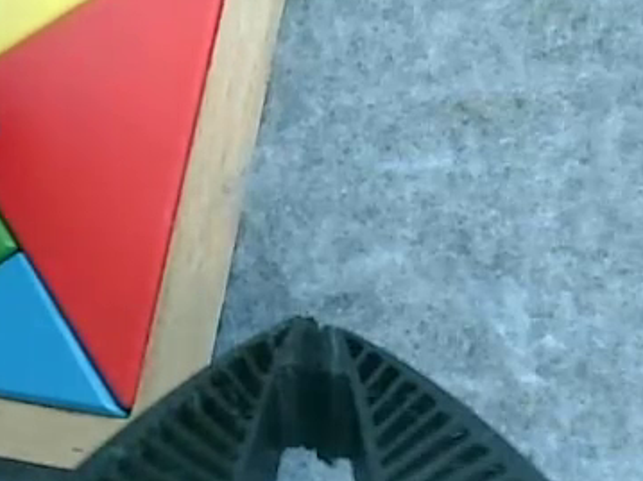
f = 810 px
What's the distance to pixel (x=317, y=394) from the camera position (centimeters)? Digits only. 11.0
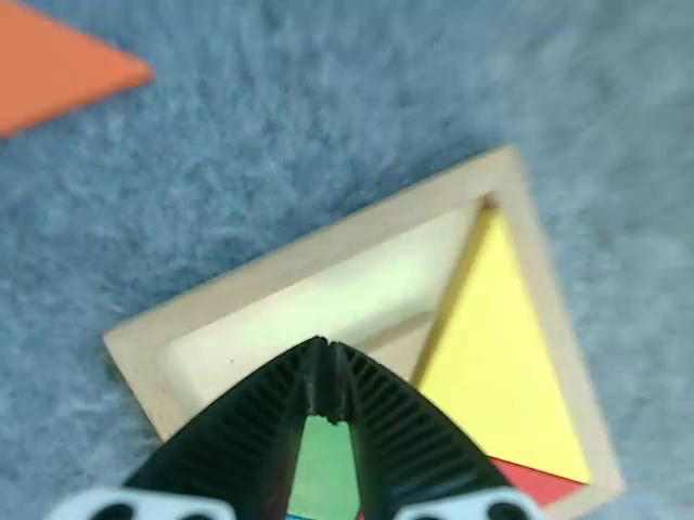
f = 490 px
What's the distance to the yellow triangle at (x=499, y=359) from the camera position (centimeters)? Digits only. 14.5
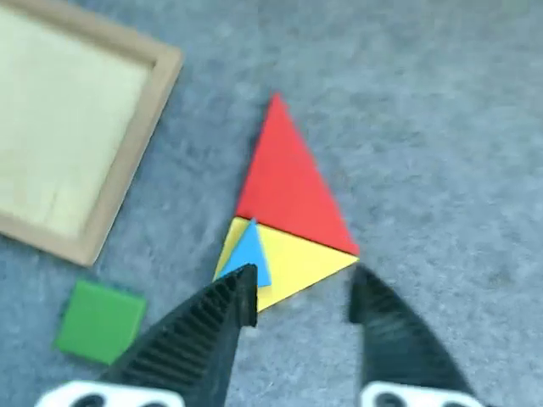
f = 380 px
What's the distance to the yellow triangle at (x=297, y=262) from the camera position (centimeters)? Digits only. 19.3
